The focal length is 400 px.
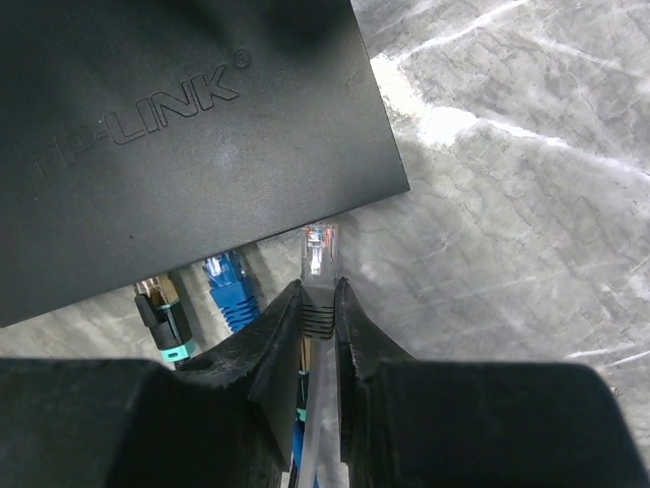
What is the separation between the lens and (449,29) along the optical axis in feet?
0.440

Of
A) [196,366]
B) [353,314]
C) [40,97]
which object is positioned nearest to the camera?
[196,366]

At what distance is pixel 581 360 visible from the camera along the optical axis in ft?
0.500

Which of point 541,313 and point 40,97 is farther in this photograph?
point 541,313

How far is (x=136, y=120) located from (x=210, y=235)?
4.3cm

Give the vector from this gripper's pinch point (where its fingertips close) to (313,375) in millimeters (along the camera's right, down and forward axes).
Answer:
(-2, 32, 2)

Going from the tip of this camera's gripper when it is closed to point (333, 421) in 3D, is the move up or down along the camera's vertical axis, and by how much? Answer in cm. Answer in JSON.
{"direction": "down", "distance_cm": 5.8}

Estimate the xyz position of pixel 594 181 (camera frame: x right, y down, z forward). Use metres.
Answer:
(0.092, -0.021, 0.139)

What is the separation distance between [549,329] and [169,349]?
14.7cm

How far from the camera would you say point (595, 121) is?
0.443 feet

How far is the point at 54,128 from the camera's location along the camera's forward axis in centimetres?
13.1

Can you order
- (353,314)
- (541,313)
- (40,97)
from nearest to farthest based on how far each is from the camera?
(353,314) → (40,97) → (541,313)

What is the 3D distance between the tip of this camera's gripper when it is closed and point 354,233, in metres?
0.026

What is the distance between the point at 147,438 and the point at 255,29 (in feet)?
0.379

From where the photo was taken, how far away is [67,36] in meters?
0.123

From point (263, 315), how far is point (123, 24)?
98 mm

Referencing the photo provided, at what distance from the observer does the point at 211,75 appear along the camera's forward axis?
0.122m

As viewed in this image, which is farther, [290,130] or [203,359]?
[290,130]

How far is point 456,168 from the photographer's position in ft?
0.469

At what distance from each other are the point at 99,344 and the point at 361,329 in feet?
0.447

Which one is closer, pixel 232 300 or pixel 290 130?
pixel 290 130

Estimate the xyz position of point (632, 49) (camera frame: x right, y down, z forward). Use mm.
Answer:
(98, -63, 129)

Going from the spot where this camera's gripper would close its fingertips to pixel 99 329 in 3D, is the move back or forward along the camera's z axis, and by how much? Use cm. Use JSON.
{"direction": "forward", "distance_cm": 2.4}

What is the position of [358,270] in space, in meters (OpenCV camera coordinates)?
(0.010, 0.011, 0.155)

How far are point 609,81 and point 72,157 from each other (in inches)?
7.14

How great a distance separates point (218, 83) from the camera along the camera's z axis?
12.2 centimetres

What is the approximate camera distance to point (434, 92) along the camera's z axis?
0.139m
